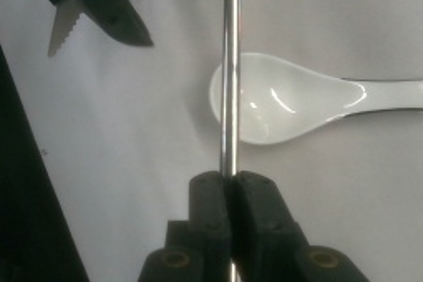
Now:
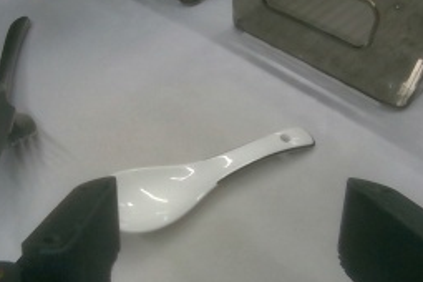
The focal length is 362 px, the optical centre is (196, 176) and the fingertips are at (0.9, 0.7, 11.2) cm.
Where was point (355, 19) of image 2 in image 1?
out of view
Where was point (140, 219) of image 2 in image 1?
[246, 121]
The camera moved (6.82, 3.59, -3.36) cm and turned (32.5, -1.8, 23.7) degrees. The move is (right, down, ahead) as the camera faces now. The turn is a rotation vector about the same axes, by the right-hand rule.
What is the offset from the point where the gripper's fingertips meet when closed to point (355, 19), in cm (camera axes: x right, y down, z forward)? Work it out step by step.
Same point in image 1: out of view, so can't triangulate
Estimated depth ≈ 20.9 cm
Right of the camera ≈ 9.3 cm
Down from the camera ≈ -9.2 cm
From the fingertips = (right, down, depth) − fingertips = (9.3, -9.2, 20.9) − (0.9, 0.7, 11.2) = (8.4, -9.9, 9.7) cm
Between the fingers? no
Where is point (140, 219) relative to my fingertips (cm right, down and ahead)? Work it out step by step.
Same point in image 1: (246, 121)
Lens distortion: small
Corrected for the turn = (246, 121) rotated by (-32.5, 1.8, -23.7) degrees = (278, 310)
Disparity in x = 278 − 140 = 138 px
Pixels from centre = 278 − 196 = 82 px
Depth = (focal length × move right − pixels from centre × move ahead) ÷ disparity = (362 × 6.82 − 82 × (-3.36)) ÷ 138 = (2468.84 − (-275.52)) ÷ 138 = 2744.36 ÷ 138 = 19.9 cm
Right of the camera = (x − centre x) × depth ÷ focal length = (140 − 196) × 19.9 ÷ 362 = -3.1 cm
Down from the camera = (y − centre y) × depth ÷ focal length = (219 − 176) × 19.9 ÷ 362 = 2.4 cm
From the fingertips = (right, down, depth) − fingertips = (-3.1, 2.4, 19.9) − (0.9, 0.7, 11.2) = (-4.0, 1.7, 8.7) cm
Between the fingers? no
